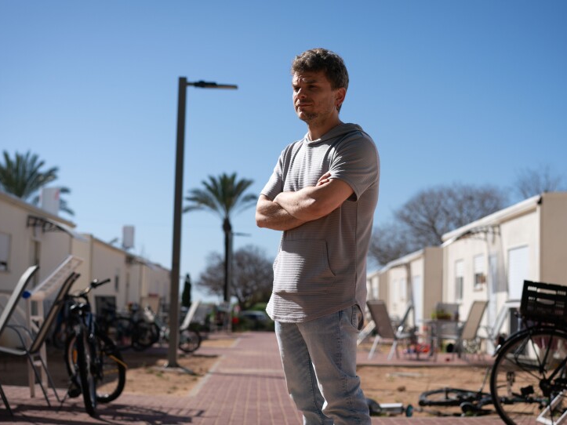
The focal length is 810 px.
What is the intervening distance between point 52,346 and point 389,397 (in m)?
10.4

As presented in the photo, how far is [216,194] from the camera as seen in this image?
38133 mm

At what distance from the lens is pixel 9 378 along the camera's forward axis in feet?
29.9

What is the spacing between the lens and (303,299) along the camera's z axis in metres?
2.53

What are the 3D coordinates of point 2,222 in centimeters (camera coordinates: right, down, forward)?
(-552, 19, 1598)

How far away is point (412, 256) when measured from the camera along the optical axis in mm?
27558

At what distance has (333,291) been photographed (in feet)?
8.22

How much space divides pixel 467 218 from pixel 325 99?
147ft

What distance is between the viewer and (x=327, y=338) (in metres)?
2.49

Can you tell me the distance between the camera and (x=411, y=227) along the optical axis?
155ft

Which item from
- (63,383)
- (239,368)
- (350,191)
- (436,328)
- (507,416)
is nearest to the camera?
(350,191)

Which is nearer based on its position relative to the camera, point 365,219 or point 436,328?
point 365,219

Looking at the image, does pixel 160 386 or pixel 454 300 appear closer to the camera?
pixel 160 386

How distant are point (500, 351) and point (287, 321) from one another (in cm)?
294

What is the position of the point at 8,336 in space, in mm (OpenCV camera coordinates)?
(-5626, 2525, 16616)

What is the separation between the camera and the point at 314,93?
105 inches

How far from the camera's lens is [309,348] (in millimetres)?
2550

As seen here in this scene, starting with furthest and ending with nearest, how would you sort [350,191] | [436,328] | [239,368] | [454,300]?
[454,300], [436,328], [239,368], [350,191]

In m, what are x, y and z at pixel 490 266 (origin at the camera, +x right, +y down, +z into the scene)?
(4.73, 1.25, 18.36)

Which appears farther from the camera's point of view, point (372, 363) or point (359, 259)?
point (372, 363)

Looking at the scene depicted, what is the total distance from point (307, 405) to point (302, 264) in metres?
0.48

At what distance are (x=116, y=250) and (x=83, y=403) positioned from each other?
25.0m

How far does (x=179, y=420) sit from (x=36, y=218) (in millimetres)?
13094
